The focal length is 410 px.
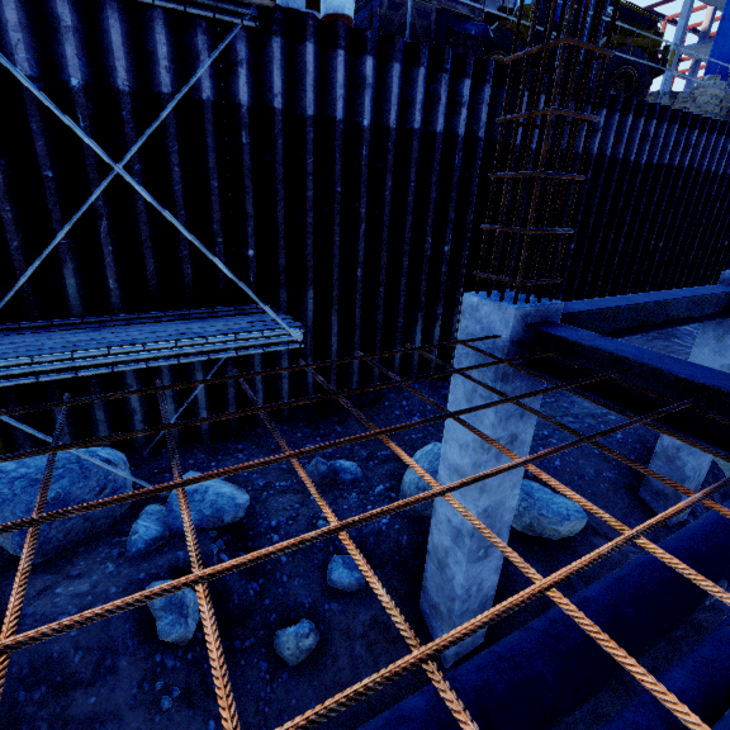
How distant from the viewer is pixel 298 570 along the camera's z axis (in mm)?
5318

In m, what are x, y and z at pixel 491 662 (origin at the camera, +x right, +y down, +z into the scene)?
(1.07, 2.54, 3.49)

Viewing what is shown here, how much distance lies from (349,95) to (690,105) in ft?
42.8

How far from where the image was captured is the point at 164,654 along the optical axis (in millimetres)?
4131

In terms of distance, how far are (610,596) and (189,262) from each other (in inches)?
262

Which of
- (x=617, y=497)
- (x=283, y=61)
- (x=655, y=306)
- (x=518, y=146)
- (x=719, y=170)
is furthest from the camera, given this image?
(x=719, y=170)

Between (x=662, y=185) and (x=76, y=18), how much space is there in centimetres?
1328

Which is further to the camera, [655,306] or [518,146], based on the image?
[518,146]

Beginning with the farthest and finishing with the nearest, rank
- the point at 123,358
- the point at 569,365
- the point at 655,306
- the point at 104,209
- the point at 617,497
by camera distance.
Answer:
1. the point at 617,497
2. the point at 104,209
3. the point at 655,306
4. the point at 123,358
5. the point at 569,365

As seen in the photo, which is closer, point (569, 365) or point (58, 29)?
point (569, 365)

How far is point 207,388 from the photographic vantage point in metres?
6.89

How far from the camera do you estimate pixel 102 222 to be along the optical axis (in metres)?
5.32

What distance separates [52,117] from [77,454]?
409 centimetres

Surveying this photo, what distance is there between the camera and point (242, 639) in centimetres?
474

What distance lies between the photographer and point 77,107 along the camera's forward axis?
4821mm

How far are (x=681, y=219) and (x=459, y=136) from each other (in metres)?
8.98

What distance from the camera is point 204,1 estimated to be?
4994 millimetres

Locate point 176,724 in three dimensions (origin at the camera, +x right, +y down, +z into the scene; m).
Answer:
(-1.88, 3.58, 3.94)

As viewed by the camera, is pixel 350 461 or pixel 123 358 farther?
pixel 350 461

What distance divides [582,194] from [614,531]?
24.4 ft

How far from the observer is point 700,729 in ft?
2.99

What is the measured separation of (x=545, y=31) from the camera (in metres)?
3.17

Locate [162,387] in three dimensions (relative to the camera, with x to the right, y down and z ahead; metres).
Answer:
(-1.14, 0.13, 2.23)
